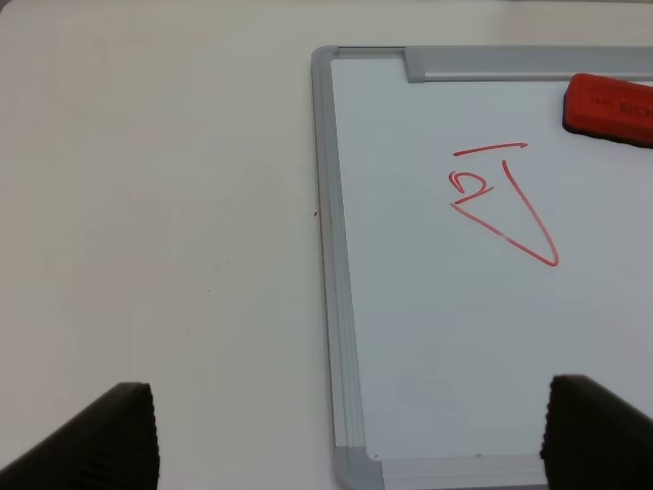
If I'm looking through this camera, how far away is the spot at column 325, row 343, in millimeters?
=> 346mm
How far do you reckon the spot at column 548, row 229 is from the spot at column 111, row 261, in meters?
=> 0.271m
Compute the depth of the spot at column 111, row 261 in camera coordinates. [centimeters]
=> 37.2cm
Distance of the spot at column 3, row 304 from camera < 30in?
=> yes
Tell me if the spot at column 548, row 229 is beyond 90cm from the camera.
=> no
